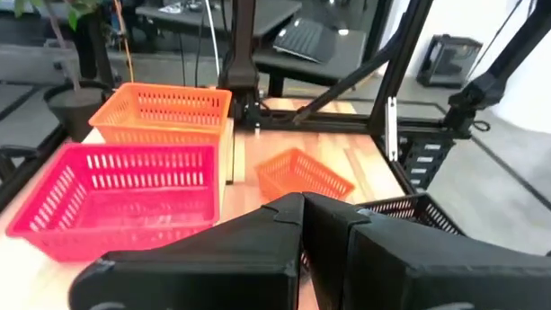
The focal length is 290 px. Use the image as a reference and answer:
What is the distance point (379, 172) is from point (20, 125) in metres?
2.298

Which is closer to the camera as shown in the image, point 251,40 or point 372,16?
point 251,40

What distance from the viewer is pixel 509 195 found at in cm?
212.7

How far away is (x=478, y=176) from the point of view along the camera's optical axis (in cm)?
227.3

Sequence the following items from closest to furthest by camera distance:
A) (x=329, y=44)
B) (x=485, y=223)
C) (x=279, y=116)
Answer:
(x=279, y=116) → (x=329, y=44) → (x=485, y=223)

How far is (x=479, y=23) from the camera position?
10.697 ft

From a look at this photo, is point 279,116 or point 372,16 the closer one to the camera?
point 279,116

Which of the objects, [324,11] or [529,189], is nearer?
[529,189]

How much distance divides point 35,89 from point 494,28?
4601mm

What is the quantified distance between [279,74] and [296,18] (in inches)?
21.22

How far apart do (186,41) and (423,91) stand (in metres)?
2.752

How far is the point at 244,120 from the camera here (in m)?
0.742

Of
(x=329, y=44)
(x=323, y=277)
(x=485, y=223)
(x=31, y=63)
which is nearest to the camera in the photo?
(x=323, y=277)

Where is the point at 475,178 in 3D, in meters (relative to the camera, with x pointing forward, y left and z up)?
(2.244, -1.561, -0.182)

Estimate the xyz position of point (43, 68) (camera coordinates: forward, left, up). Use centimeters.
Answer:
(252.7, 203.5, 75.7)

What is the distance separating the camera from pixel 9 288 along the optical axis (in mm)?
352

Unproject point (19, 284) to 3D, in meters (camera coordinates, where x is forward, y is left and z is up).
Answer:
(0.357, 0.318, -0.161)

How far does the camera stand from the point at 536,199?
2.125m

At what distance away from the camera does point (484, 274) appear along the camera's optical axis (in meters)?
0.038

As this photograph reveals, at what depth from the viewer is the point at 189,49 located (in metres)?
2.966

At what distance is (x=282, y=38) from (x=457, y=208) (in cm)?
165.1

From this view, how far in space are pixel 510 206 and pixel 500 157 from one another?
0.715 metres

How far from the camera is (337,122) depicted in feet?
2.680
